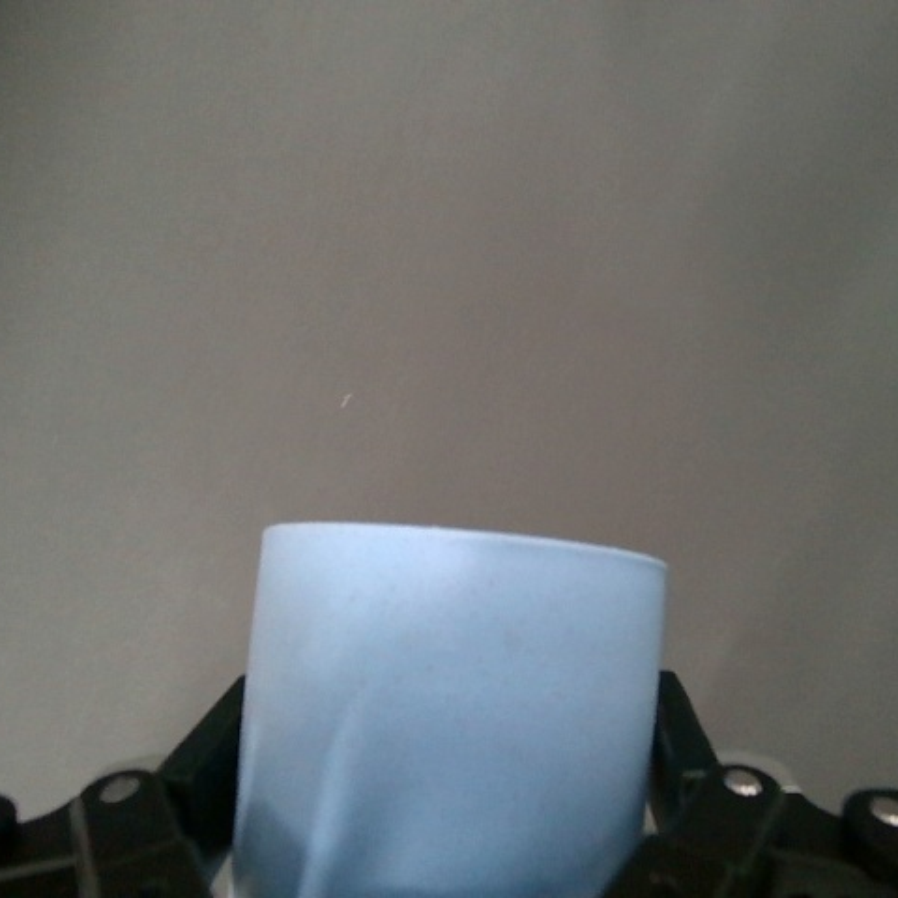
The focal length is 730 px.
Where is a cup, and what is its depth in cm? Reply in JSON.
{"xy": [449, 700], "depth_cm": 11.1}
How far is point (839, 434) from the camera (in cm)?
54.5
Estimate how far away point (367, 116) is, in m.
0.484
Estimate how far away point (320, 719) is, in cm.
11.8
